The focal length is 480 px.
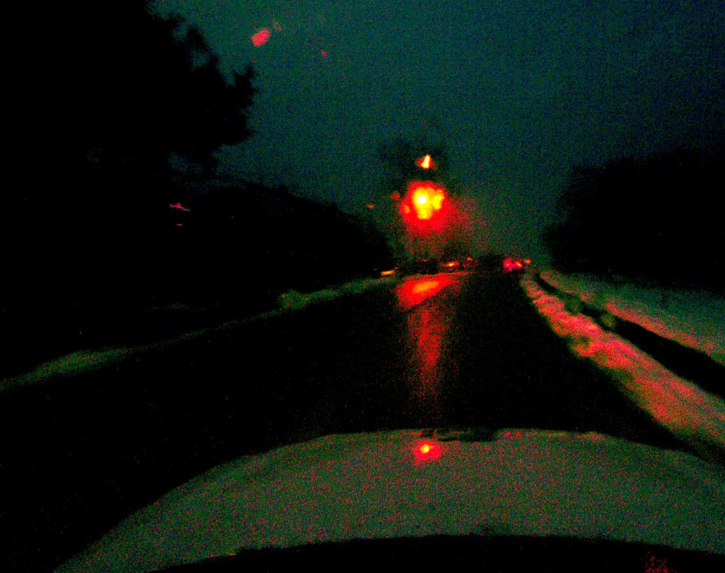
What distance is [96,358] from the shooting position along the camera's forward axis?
7514 mm

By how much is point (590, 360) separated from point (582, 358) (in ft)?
0.79

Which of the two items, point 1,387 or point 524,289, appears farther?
point 524,289

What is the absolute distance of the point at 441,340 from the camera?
8136mm

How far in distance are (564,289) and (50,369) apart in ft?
50.5

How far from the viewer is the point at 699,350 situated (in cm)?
579

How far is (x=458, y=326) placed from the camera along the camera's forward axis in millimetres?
9573

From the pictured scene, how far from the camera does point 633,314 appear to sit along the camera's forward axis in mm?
8944

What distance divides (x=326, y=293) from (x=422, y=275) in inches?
780

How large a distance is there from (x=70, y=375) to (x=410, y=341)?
4.68m

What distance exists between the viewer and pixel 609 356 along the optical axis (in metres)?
5.68

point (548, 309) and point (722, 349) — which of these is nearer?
point (722, 349)

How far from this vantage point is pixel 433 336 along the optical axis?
864 cm

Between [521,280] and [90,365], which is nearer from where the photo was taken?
[90,365]

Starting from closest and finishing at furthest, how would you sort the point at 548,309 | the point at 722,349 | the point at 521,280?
the point at 722,349
the point at 548,309
the point at 521,280

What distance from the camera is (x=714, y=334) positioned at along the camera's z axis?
20.1ft

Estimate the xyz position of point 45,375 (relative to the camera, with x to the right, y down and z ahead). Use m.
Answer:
(-3.70, 1.05, 6.78)

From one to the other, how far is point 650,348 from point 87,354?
7846 mm

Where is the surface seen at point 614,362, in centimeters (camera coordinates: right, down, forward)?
(316, 95, 549)

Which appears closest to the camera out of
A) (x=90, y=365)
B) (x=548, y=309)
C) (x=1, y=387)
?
(x=1, y=387)

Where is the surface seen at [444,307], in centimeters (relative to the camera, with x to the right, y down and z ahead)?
(243, 61, 1320)

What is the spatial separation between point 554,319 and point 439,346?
3.37m

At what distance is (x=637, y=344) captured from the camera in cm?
628
